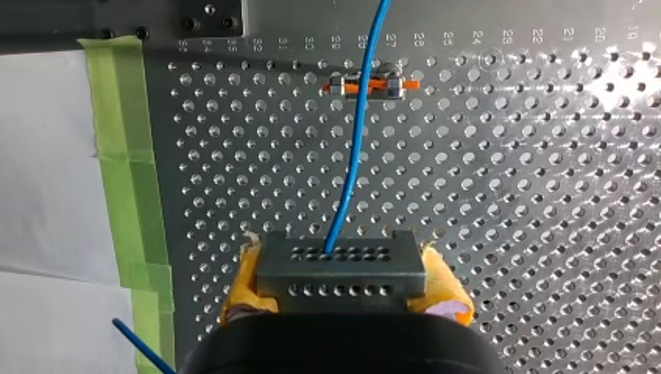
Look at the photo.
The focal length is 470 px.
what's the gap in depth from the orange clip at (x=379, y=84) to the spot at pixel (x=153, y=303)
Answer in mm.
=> approximately 240 millimetres
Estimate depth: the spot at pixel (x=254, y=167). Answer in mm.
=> approximately 384 millimetres
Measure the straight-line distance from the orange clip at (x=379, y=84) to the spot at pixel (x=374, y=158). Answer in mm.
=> approximately 172 millimetres
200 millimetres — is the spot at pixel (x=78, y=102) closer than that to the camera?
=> no
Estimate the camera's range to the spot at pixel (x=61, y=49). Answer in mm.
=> approximately 382 millimetres
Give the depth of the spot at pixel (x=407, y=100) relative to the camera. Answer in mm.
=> approximately 347 millimetres
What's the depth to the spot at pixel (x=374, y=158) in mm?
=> approximately 363 millimetres
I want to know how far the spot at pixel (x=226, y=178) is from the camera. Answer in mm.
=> approximately 387 millimetres
